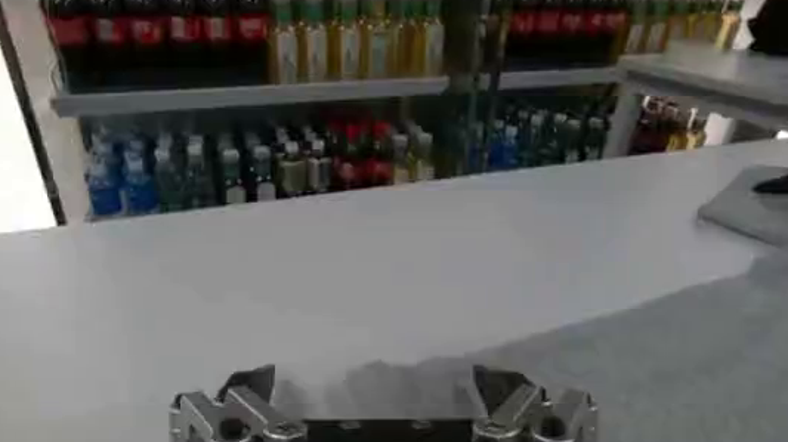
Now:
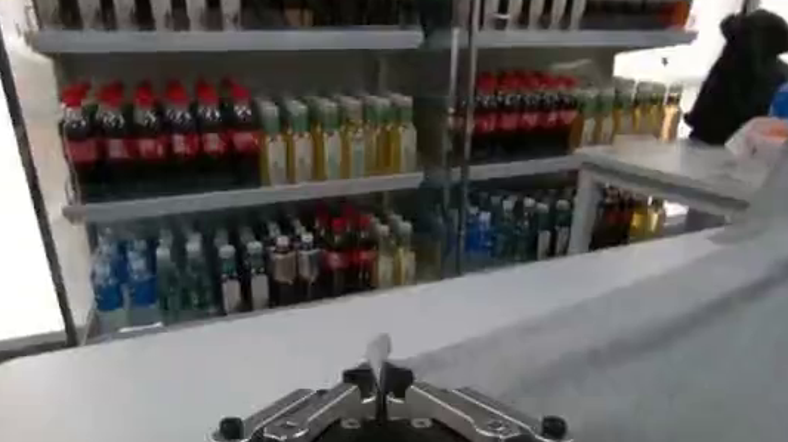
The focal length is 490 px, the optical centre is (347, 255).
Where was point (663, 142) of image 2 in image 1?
[719, 53]
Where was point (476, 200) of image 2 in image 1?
[503, 113]
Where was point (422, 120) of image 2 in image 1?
[451, 17]
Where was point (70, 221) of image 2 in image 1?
[58, 114]
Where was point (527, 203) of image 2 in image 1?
[557, 119]
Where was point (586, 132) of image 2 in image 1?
[632, 39]
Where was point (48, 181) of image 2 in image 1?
[29, 65]
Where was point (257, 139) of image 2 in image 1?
[266, 28]
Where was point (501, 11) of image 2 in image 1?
out of view
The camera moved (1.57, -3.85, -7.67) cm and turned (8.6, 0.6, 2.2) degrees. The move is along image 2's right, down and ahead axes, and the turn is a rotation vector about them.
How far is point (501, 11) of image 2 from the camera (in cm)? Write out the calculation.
In image 1: out of view, so can't triangulate
Depth ~ 133.5 cm
